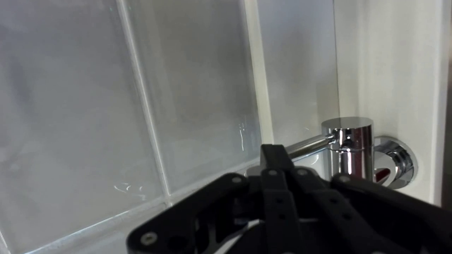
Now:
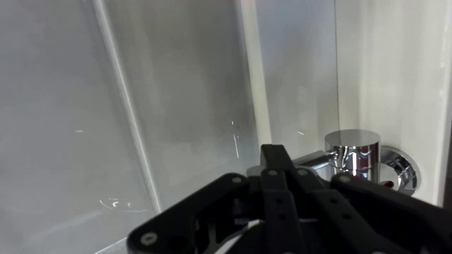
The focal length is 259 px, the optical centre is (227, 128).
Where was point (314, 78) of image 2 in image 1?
[314, 71]
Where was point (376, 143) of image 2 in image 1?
[369, 125]
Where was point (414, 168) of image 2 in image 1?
[411, 158]
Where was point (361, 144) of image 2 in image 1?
[356, 127]
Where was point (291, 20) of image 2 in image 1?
[291, 16]
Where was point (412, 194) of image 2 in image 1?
[409, 185]
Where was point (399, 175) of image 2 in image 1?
[397, 165]
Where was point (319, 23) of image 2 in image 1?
[318, 20]
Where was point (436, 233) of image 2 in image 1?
on the gripper
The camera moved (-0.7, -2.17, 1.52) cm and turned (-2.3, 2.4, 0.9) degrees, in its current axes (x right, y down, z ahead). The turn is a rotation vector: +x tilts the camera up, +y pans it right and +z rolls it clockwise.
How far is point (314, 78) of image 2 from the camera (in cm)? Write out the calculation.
Match in image 1: (314, 71)
Lens distortion: small
Without the rotation = (314, 71) rotated by (2.3, -2.4, -0.9) degrees = (302, 60)
Disparity in y = 60 − 78 = -18 px
Pixels from centre = 60 − 128 = -68 px
Depth = (focal length × move down − pixels from centre × move ahead) ÷ disparity = (259 × (-2.17) − (-68) × 1.52) ÷ (-18) = (-562.03 − (-103.36)) ÷ (-18) = -458.67 ÷ (-18) = 25.5 cm
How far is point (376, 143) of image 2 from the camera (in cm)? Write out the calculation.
Match in image 1: (369, 125)
Lens distortion: small
Without the rotation = (369, 125) rotated by (2.3, -2.4, -0.9) degrees = (355, 113)
Disparity in y = 113 − 143 = -30 px
Pixels from centre = 113 − 128 = -15 px
Depth = (focal length × move down − pixels from centre × move ahead) ÷ disparity = (259 × (-2.17) − (-15) × 1.52) ÷ (-30) = (-562.03 − (-22.8)) ÷ (-30) = -539.23 ÷ (-30) = 18.0 cm
